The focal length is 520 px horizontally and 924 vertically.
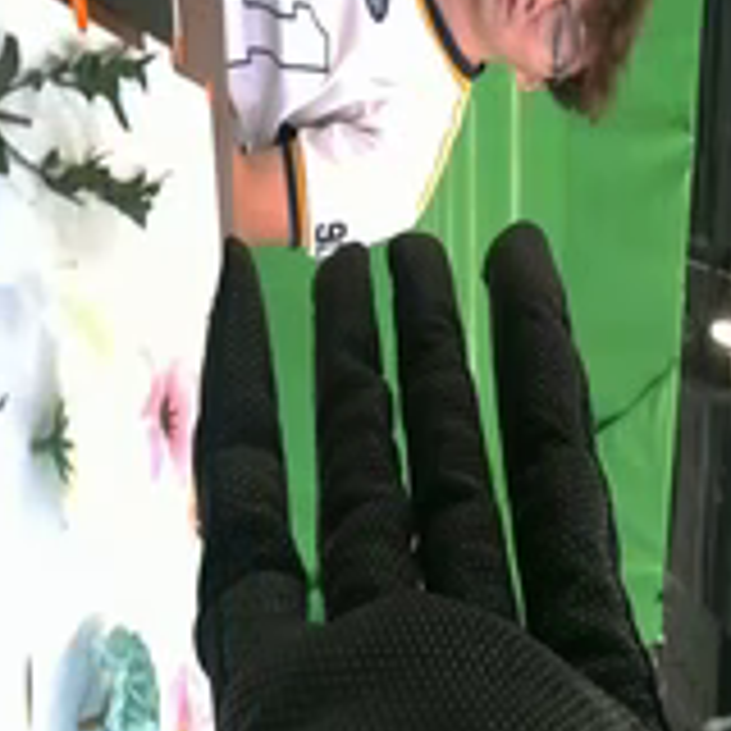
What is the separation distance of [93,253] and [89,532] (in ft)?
0.254

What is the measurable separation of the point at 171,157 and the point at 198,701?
0.698 ft

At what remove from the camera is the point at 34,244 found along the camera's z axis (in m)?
0.228

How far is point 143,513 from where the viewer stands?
0.306 meters

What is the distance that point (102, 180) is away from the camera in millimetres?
281

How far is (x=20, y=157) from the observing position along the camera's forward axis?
0.222 m

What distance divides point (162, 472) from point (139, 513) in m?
0.030

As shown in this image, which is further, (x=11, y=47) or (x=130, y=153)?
(x=130, y=153)

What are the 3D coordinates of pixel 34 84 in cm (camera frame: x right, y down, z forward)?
(-14.0, -6.7, 23.3)

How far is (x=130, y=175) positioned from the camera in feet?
1.016

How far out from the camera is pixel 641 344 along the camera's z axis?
133.7 centimetres

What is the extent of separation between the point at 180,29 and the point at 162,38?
37 millimetres

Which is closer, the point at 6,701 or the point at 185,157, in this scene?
the point at 6,701

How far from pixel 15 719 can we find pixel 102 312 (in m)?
0.114

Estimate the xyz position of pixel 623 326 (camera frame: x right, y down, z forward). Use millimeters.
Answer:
(697, -59, 1335)

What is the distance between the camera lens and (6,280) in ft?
0.695

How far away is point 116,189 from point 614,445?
1365 millimetres

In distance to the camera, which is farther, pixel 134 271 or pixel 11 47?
pixel 134 271

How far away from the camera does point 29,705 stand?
21.1cm

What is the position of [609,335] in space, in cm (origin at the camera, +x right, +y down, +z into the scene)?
(65.9, -4.5, 133.7)

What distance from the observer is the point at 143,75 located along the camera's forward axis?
33.4 centimetres
